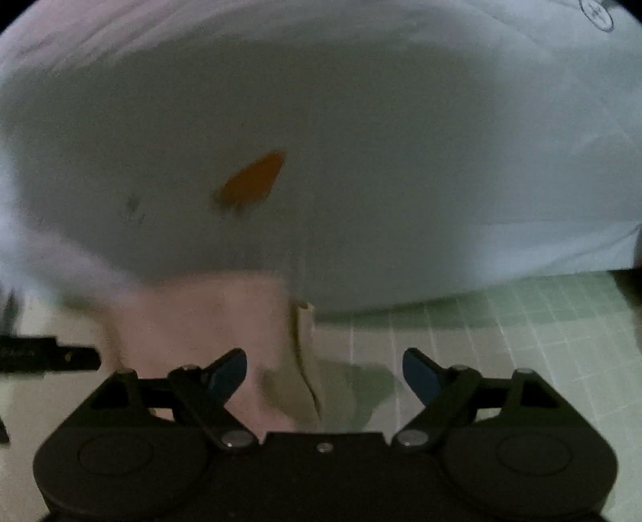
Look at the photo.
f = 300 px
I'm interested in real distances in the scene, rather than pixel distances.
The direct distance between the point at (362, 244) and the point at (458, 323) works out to 120 mm.
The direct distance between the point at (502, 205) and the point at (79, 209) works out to 385 mm.
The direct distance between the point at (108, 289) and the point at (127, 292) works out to 31 mm.
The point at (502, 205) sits 216 mm from the camera.
